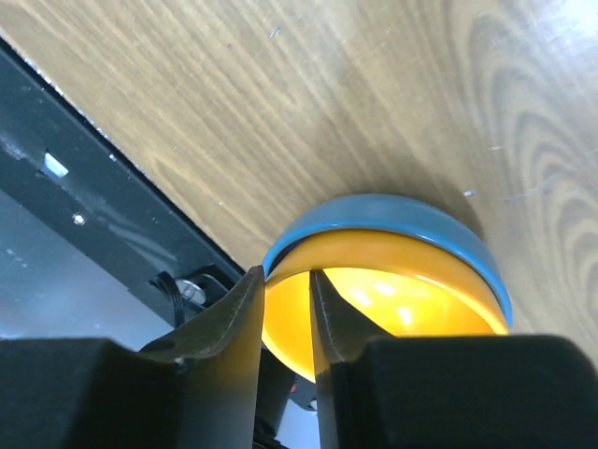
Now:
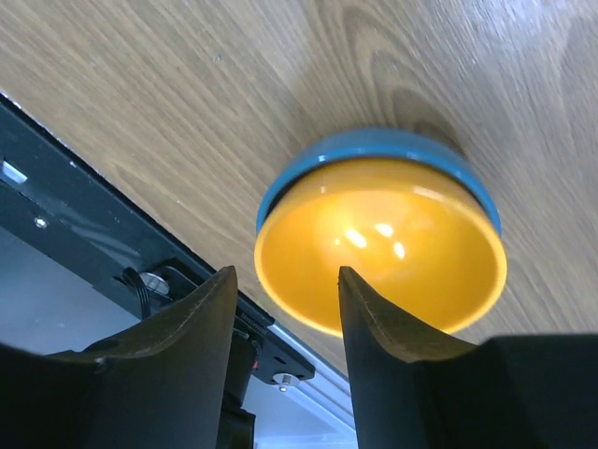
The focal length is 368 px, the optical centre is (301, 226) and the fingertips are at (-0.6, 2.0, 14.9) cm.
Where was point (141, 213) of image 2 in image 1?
[180, 214]
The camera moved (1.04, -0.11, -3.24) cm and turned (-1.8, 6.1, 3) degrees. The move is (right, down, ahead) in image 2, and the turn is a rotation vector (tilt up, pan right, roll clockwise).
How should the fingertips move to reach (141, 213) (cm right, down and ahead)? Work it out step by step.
Match in image 1: (180, 214)
Lens distortion: small
With the camera's turn undone = (180, 214) rotated by (1.8, -6.1, -3) degrees = (134, 209)
Disparity in x = 134 - 141 = -7 px, too small to triangulate
Estimated depth: about 26.6 cm
Right of the camera = (x - centre x) * depth / focal length = (141 - 301) * 26.6 / 368 = -11.6 cm
Down from the camera = (y - centre y) * depth / focal length = (213 - 226) * 26.6 / 368 = -0.9 cm
From the fingertips = (right, down, depth) - fingertips = (-11.6, -0.9, 26.6) - (-0.6, 2.0, 14.9) = (-11.0, -2.9, 11.7) cm
Would closing now pinch that exact spot? no
